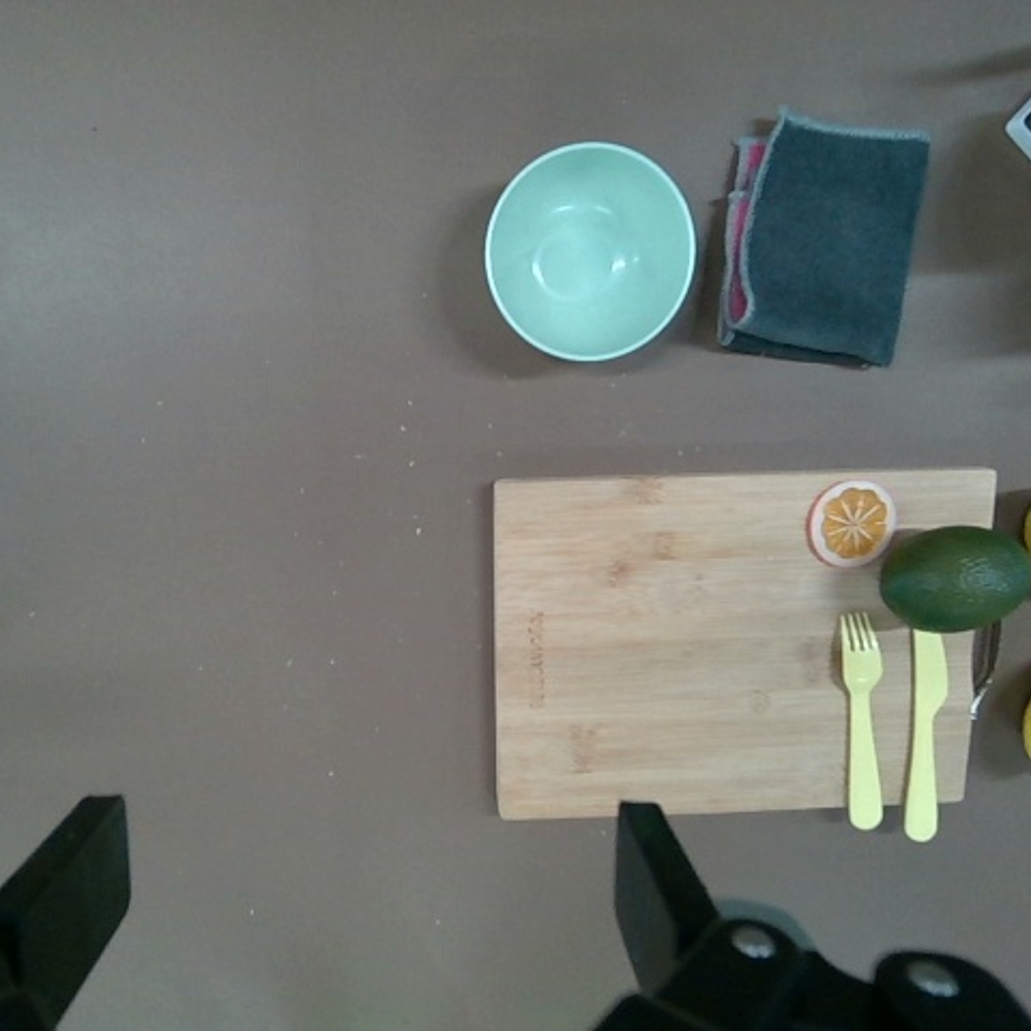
The vector from the orange slice located at [851, 520] to the cutting board located at [671, 606] has a length of thirteen centimetres.
A gripper closing on the orange slice needs an opening of about six centimetres.
The cutting board is at a depth of fifty-five centimetres.
